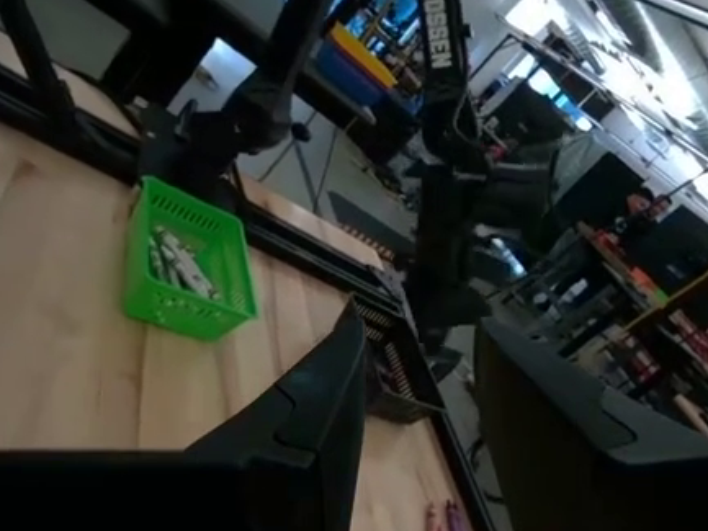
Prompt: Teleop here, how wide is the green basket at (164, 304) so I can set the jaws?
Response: The width of the green basket at (164, 304) is 0.119 metres.

